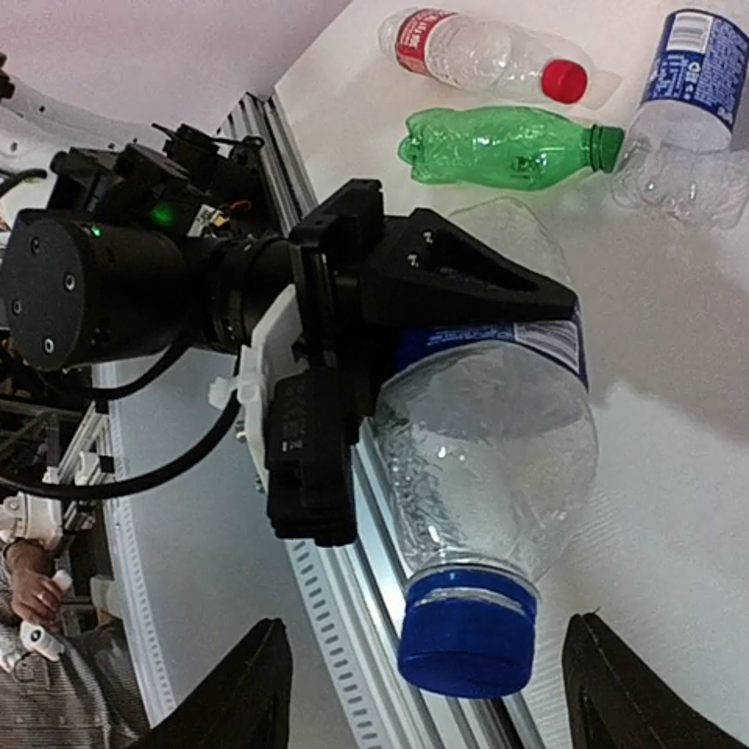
If you scatter-plot the objects' pixel coordinates on matplotlib's default y-up axes without inverting them, which of the red cap at column 565, row 78 or the round blue cap at column 468, row 638 is plotted lower?
A) the round blue cap
B) the red cap
Answer: B
Assuming grippers parked at each side edge of the image and the closer one picks things up, will the left gripper pick up the green bottle at column 492, row 147?
A) yes
B) no
Answer: B
If this photo were printed on thin paper and viewed from the printed side, on which side would the red cap at column 565, row 78 be: right or left?
A) left
B) right
Answer: B
Would a leftward sideways sweep of the gripper, in the camera's view, be the direction that could clip the red cap at column 565, row 78?
A) yes
B) no
Answer: B
Moving the green bottle at column 492, row 147 which way, right or left, would make it less off-centre in the picture?
A) right
B) left
Answer: B
